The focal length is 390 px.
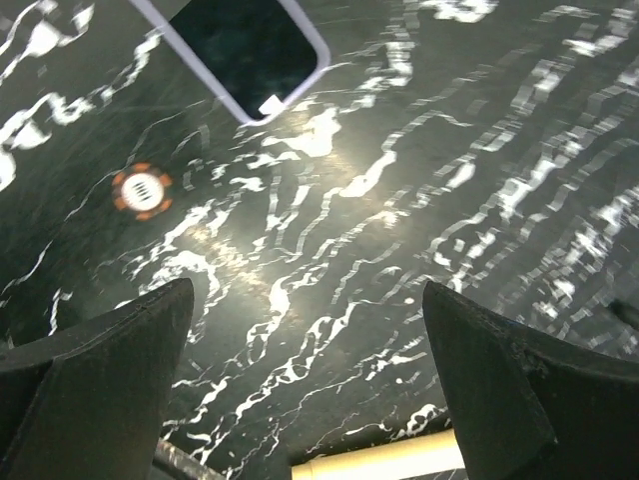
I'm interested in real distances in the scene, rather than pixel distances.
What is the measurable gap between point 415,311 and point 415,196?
111 millimetres

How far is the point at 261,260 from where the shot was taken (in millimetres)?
321

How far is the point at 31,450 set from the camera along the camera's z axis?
66mm

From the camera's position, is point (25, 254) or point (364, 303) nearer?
point (25, 254)

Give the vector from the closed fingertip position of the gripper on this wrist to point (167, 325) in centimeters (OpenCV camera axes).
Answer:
(-4.4, 0.8, -2.5)

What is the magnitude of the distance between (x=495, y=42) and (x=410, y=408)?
0.349 m

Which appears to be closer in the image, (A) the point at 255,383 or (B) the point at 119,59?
(B) the point at 119,59

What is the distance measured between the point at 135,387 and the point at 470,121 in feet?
1.021

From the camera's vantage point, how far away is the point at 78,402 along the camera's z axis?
77mm

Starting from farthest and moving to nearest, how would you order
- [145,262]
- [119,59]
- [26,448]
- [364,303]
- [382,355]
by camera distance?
[382,355] → [364,303] → [145,262] → [119,59] → [26,448]

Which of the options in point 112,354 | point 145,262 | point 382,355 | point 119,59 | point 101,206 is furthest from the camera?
point 382,355

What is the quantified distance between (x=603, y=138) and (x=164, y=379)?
0.408 metres

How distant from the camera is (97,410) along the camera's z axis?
0.275 ft

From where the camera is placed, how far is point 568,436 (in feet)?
0.223

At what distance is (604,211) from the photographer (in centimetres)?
37.6

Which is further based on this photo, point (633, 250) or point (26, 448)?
point (633, 250)

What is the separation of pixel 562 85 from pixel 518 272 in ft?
0.557

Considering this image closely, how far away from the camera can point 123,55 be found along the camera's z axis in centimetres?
25.5

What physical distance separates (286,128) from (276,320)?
0.161 meters

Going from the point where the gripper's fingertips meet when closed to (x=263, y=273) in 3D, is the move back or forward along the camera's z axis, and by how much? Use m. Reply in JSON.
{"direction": "forward", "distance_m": 0.176}

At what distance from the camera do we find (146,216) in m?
0.291

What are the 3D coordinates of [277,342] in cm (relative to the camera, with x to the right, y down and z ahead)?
(-3.1, 8.9, 35.0)

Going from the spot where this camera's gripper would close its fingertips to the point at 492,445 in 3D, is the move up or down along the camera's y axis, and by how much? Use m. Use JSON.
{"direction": "down", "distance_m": 0.031}

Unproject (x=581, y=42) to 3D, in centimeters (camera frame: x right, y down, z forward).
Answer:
(22.0, -16.4, 31.5)

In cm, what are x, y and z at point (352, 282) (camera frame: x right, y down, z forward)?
(3.6, 3.4, 34.5)

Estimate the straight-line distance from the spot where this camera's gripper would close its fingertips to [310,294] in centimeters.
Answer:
19.3

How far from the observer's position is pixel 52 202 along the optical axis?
276mm
